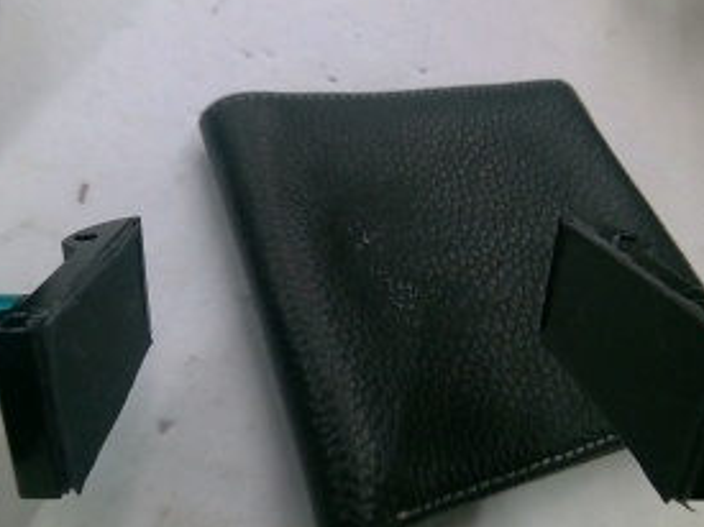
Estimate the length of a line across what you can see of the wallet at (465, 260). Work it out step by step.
True span ≈ 9.4 cm
Edge pixels: (416, 90), (529, 478)
Span in pixels = √((529 - 416)² + (478 - 90)²) = 404 px
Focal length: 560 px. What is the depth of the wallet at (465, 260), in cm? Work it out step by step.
Distance = focal length × true span / span in pixels = 560 × 9.4 / 404 = 13.0 cm
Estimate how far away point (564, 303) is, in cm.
9.2
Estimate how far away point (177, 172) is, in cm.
13.6
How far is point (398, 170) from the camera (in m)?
0.130
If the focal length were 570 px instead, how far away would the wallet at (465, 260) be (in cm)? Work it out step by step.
Distance = focal length × true span / span in pixels = 570 × 9.4 / 404 = 13.3 cm
